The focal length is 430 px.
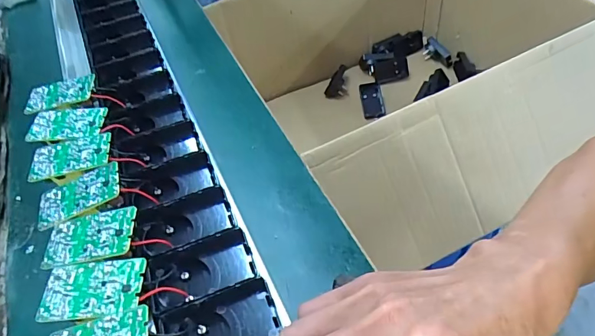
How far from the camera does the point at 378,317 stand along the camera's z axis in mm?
196

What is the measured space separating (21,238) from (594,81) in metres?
0.71

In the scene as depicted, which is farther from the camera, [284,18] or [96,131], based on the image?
[284,18]

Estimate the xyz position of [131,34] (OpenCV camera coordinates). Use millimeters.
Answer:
(-192, -155, 491)

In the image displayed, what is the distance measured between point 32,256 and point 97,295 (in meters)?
0.18

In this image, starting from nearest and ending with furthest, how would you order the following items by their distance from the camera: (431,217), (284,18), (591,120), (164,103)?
(164,103), (431,217), (591,120), (284,18)

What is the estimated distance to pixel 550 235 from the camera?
260mm

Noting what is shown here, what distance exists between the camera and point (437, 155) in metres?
0.53

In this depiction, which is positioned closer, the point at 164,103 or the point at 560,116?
the point at 164,103

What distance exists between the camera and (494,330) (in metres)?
0.20

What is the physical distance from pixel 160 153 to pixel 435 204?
0.34 metres

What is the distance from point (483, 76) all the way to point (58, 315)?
515 mm

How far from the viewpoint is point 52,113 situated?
38.3 cm

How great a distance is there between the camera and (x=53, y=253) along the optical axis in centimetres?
29.1

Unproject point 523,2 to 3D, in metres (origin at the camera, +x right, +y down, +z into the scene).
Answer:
(0.647, -0.472, 1.215)

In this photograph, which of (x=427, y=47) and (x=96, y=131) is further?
(x=427, y=47)

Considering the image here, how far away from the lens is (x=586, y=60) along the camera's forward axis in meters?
0.58

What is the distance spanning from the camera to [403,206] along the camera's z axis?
52.4 centimetres

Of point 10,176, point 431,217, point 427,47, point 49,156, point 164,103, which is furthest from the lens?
point 427,47

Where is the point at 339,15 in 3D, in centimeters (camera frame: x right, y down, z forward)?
(8.9, -32.8, 91.3)

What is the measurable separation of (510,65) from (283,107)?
445mm

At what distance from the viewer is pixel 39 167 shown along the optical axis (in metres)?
0.34

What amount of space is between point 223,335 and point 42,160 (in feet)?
0.69
